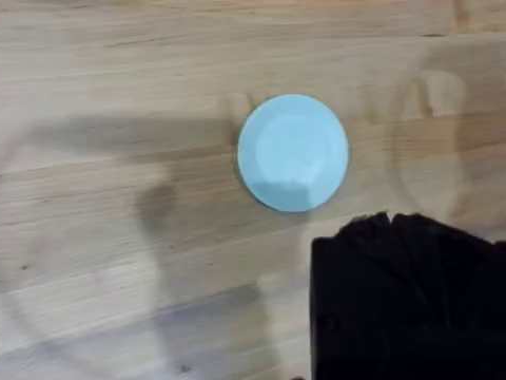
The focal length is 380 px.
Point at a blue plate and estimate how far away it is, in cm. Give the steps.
Location: (292, 144)
Edges: (292, 94), (292, 211)
Apparent span = 211 − 94 = 117 px
Physical span ≈ 11.4 cm
Depth = focal length × physical span ÷ apparent span = 380 × 11.4 ÷ 117 = 37.0 cm
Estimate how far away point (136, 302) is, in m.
0.338
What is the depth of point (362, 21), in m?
0.401
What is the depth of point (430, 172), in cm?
44.9
